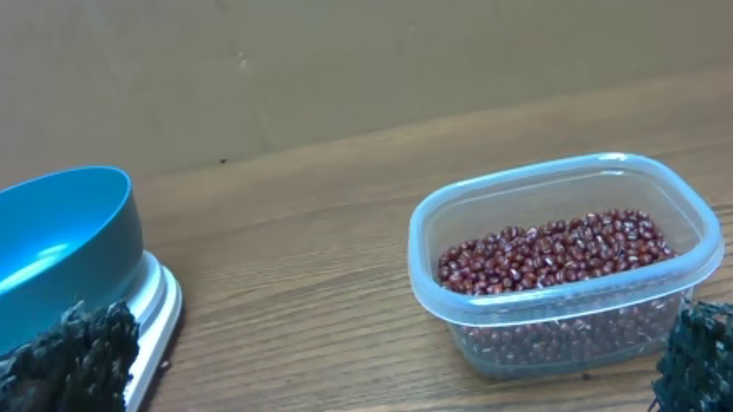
Q1. Fingers closer to the blue bowl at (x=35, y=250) or the white scale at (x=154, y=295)?
A1. white scale

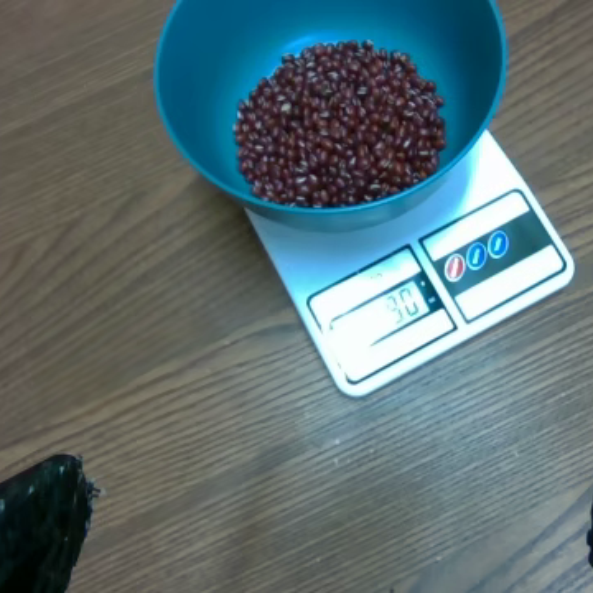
Q2. Fingers closer to the white scale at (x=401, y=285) or the blue bowl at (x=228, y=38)?
A2. white scale

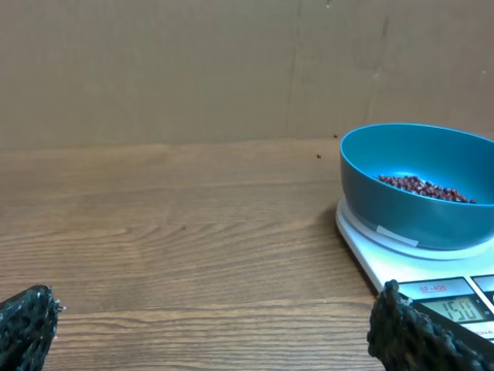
Q3. Fingers closer to the small white scale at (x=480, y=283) or the bowl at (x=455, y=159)?
A3. small white scale

